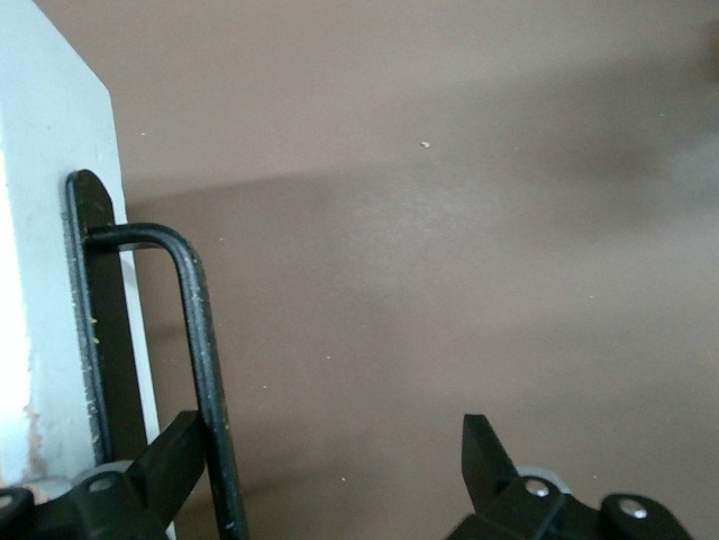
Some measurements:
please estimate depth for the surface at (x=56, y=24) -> 0.298m.
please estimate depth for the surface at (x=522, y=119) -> 0.322m.
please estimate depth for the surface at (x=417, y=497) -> 0.287m.
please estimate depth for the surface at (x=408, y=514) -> 0.285m.
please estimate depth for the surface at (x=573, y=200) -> 0.319m.
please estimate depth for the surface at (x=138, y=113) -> 0.296m.
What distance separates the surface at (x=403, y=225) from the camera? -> Depth: 0.305m.
